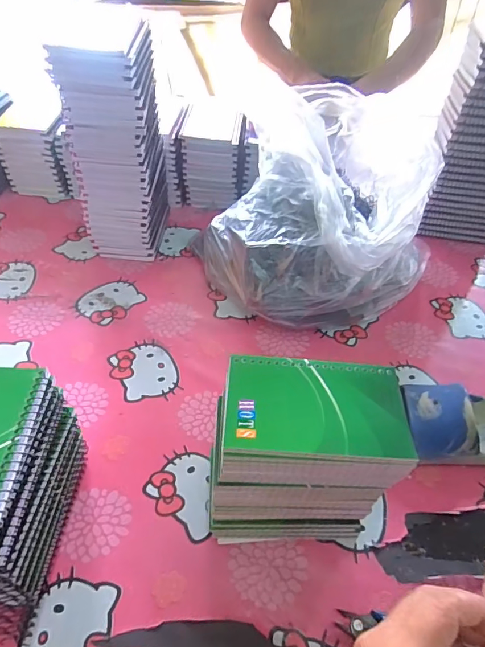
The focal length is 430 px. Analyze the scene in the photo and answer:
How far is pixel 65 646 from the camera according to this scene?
0.328 meters

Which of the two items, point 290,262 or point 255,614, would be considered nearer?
point 255,614

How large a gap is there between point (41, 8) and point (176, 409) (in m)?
1.693

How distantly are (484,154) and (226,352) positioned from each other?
0.471 metres

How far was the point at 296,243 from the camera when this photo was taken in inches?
19.74

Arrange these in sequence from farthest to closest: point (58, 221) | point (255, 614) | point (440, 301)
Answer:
point (58, 221) > point (440, 301) > point (255, 614)

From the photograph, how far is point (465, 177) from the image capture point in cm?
64.7

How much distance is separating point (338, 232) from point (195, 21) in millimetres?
1420

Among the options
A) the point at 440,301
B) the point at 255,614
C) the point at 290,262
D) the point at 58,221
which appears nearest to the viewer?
the point at 255,614

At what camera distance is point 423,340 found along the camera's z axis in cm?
56.5

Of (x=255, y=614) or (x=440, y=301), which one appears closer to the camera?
(x=255, y=614)

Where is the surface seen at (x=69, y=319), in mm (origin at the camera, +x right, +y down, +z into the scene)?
(-226, -6, 558)

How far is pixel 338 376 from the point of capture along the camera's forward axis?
0.332 metres

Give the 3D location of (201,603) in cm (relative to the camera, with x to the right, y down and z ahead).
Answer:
(-3.4, 22.8, 34.9)

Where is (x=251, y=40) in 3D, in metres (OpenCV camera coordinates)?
(0.023, -0.724, 1.099)

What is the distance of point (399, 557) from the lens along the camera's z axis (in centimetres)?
38.2

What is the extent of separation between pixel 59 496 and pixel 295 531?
0.206 metres

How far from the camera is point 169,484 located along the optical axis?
0.418 metres

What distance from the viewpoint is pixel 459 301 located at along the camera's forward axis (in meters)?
0.625

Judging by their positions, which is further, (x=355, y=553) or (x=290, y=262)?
(x=290, y=262)

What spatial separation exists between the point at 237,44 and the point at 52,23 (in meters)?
0.675

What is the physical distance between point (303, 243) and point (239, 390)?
0.795 ft

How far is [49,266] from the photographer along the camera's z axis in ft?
2.044
